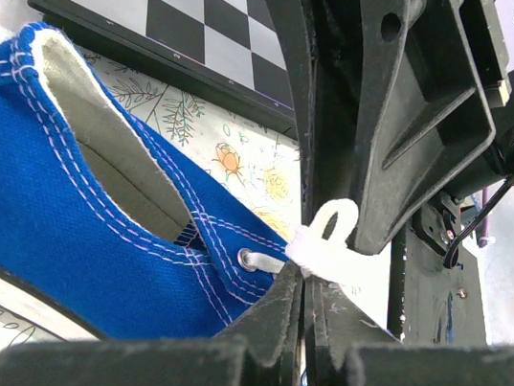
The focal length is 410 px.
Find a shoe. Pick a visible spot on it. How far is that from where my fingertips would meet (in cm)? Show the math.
Where the fingertips would meet: at (308, 270), depth ≈ 14.9 cm
Shoe: at (69, 215), depth ≈ 12.0 cm
Forward = object depth − fingertip depth = 12.0 − 14.9 = -2.9 cm
Right of the fingertips ≈ -7.0 cm
Down from the fingertips ≈ -2.0 cm
Distance = √(forward² + right² + down²) = √((-2.9)² + (-7.0)² + (-2.0)²) = 7.8 cm
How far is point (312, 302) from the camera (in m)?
0.102
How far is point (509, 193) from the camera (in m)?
0.640
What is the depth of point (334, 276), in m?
0.122
